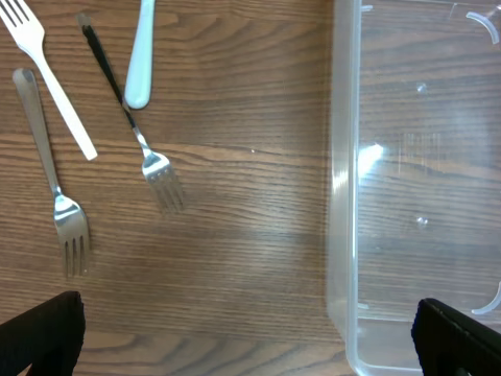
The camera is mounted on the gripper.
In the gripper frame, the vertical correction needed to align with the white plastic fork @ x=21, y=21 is 7.5 cm up.
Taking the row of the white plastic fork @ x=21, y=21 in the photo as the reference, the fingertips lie below it.
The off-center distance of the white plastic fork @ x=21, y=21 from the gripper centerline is 20.6 cm to the left.
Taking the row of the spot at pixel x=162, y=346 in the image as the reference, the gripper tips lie above it.
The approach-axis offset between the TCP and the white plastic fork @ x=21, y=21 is 26.6 cm.
